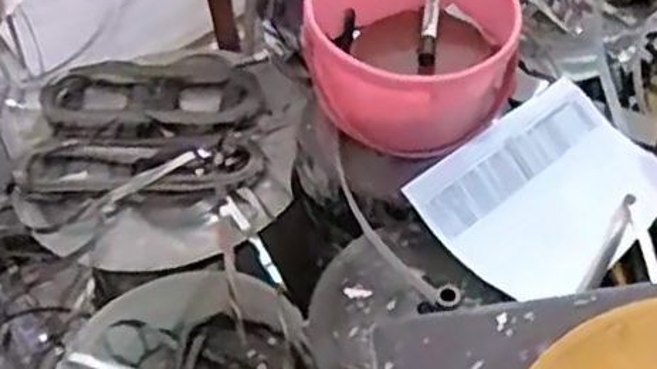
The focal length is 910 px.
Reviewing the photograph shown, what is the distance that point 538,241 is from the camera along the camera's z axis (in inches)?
35.99

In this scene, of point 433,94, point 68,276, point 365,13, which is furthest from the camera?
point 68,276

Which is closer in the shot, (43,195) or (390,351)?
(390,351)

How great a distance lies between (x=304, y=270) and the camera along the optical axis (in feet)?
3.777

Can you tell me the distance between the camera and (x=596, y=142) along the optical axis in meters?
1.003

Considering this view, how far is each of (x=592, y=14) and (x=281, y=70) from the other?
1.423ft

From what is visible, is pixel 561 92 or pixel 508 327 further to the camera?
pixel 561 92

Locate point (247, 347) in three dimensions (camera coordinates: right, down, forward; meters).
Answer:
(-0.099, 0.202, 1.158)

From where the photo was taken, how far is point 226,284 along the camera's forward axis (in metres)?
1.148

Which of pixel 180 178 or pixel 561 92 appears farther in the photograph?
pixel 180 178

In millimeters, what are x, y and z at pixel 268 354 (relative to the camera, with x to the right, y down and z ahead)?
(-73, 211, 1157)

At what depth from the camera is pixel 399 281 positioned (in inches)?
35.19

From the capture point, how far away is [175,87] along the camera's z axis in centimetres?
129.1

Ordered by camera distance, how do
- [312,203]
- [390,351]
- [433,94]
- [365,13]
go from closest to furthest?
[390,351]
[433,94]
[365,13]
[312,203]

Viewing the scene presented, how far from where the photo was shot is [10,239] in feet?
4.937

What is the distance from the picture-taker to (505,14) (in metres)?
1.021

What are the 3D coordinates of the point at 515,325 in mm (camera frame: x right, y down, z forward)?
(135, 102, 649)

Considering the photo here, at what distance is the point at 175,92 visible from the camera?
1284 millimetres

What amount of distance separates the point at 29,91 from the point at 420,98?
1.107 m

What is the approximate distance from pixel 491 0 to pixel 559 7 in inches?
5.93

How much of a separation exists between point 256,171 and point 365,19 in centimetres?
26.1

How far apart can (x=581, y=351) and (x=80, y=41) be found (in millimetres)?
1483

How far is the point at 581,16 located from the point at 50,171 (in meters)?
0.691
